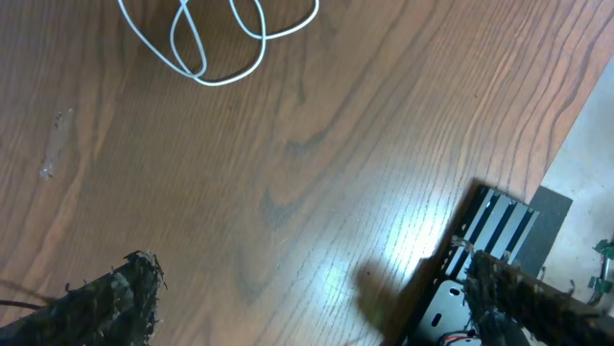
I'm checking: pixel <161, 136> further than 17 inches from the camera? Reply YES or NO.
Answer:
NO
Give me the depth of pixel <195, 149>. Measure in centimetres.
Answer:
Estimated at 33.1 centimetres.
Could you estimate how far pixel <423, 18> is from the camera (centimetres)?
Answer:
About 31.4 centimetres.
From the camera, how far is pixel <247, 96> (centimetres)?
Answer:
I'd say 32.4 centimetres.
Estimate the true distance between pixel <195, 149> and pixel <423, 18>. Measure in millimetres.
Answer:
Best guess: 272 millimetres.
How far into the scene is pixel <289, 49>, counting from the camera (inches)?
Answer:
That's 12.6 inches.
